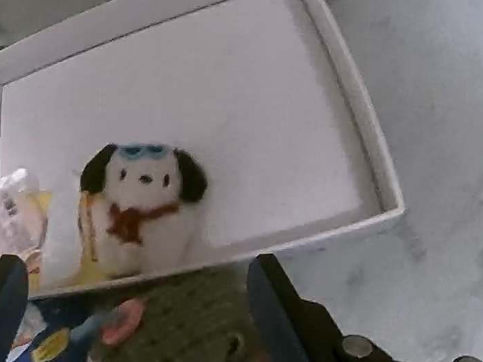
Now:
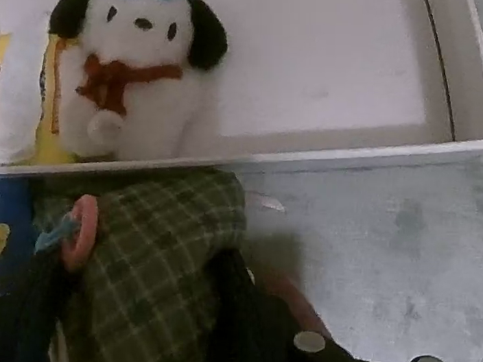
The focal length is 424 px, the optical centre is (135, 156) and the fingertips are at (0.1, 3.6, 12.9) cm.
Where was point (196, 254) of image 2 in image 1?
[201, 327]
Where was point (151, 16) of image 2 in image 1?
[151, 172]
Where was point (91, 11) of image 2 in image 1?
[109, 173]
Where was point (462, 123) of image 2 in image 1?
[385, 199]
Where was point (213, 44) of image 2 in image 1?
[197, 183]
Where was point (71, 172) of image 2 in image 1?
[109, 286]
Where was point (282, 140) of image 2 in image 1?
[257, 241]
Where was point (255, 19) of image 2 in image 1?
[226, 156]
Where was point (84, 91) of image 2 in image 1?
[111, 231]
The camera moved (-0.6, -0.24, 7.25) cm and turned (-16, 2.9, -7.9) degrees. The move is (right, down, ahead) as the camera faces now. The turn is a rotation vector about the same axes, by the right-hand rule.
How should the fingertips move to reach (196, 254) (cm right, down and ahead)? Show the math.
Same point in image 1: (201, 327)
Lens distortion: too large to triangulate
Estimated depth ≈ 10.7 cm
Right of the camera = (x − centre x) × depth ÷ focal length = (196 − 135) × 10.7 ÷ 424 = 1.5 cm
Down from the camera = (y − centre y) × depth ÷ focal length = (254 − 156) × 10.7 ÷ 424 = 2.5 cm
From the fingertips = (right, down, depth) − fingertips = (1.5, 2.5, 10.7) − (0.1, 3.6, 12.9) = (1.4, -1.1, -2.2) cm
Between the fingers? maybe
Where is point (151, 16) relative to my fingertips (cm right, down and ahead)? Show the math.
Same point in image 1: (151, 172)
Lens distortion: too large to triangulate
Estimated depth ≈ 15.6 cm
Right of the camera ≈ 0.6 cm
Down from the camera ≈ -5.4 cm
From the fingertips = (right, down, depth) − fingertips = (0.6, -5.4, 15.6) − (0.1, 3.6, 12.9) = (0.5, -9.0, 2.7) cm
Between the fingers? no
